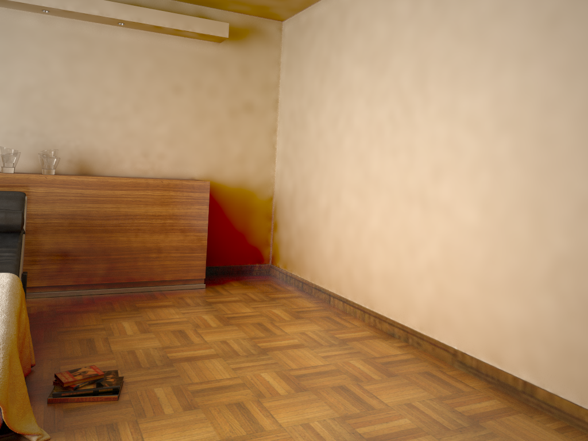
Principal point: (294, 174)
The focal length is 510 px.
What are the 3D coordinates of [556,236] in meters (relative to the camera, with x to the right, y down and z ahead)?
(1.16, 0.27, 2.25)

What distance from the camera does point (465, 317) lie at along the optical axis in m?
2.70

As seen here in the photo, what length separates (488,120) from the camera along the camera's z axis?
2620 mm

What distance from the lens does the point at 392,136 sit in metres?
3.33

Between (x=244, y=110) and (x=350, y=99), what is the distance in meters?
1.35

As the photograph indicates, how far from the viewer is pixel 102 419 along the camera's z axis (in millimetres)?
1995

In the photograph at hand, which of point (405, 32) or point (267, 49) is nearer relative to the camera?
point (405, 32)

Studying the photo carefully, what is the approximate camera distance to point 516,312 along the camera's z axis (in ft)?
7.93

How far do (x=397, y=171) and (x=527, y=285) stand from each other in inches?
44.6

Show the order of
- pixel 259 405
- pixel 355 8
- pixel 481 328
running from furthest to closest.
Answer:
pixel 355 8 > pixel 481 328 > pixel 259 405

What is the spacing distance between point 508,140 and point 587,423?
1270mm

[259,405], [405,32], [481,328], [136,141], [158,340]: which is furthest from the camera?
[136,141]

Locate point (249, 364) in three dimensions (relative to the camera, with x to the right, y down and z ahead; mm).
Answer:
(-231, 986, 2630)

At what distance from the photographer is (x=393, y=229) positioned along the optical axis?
3.29 m

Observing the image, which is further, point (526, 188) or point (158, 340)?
point (158, 340)

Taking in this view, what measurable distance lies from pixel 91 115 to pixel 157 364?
241 cm

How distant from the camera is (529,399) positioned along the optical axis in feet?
7.63

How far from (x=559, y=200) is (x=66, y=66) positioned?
3700 millimetres

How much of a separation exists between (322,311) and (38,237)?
83.9 inches

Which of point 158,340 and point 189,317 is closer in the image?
point 158,340

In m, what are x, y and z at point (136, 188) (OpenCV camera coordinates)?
(-1.23, 0.11, 3.97)

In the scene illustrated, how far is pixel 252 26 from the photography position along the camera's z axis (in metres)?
4.83

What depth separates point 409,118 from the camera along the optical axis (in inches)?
126
